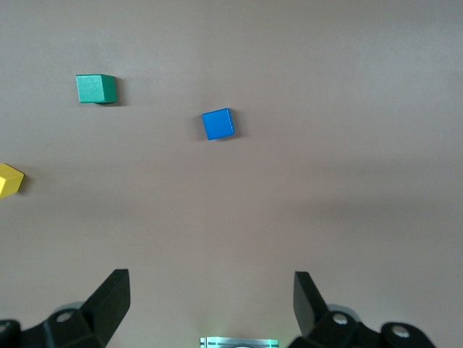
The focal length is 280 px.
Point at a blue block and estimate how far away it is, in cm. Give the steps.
Pixel: (218, 123)
Opposite edges: (204, 127), (232, 121)
Span in pixels = √((232 - 204)² + (127 - 121)²) = 29 px
Actual span ≈ 5.3 cm
Depth = focal length × actual span / span in pixels = 280 × 5.3 / 29 = 51.2 cm
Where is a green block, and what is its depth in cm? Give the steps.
Pixel: (96, 88)
Opposite edges: (96, 74), (96, 103)
Span in pixels = 103 - 74 = 29 px
Actual span ≈ 5.1 cm
Depth = focal length × actual span / span in pixels = 280 × 5.1 / 29 = 49.2 cm
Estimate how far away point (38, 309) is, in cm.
69.1
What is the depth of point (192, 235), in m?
0.623
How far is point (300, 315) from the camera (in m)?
0.132
